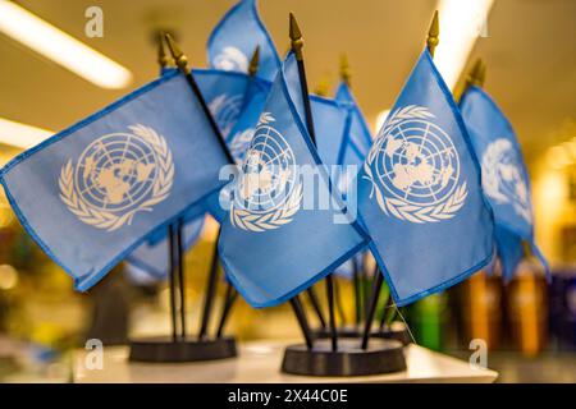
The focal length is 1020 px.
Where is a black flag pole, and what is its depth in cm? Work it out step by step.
Position in the image: (312, 136)
Edge pixels: (292, 15), (336, 348)
Size in the image = sqrt((336 - 292)^2 + (348 - 15)^2) = 336 px
Real size ≈ 25.0 cm
Distance = focal length * real size / size in the image = 1020 * 25.0 / 336 = 75.9 cm
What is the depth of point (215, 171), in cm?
86.2
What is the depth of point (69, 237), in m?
0.800
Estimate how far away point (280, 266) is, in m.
0.731
